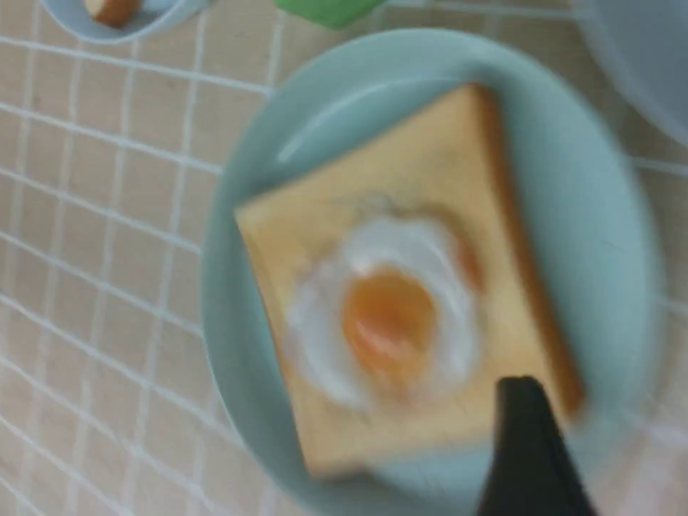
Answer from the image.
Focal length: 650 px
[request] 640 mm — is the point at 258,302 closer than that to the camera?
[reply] Yes.
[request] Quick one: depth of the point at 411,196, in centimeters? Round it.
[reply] 21 cm.
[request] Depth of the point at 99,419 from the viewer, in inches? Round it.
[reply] 15 in.
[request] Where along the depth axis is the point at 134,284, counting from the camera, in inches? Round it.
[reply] 14 in.
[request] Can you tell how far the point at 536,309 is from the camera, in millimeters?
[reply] 191 mm.
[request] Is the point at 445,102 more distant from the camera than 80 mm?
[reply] Yes.
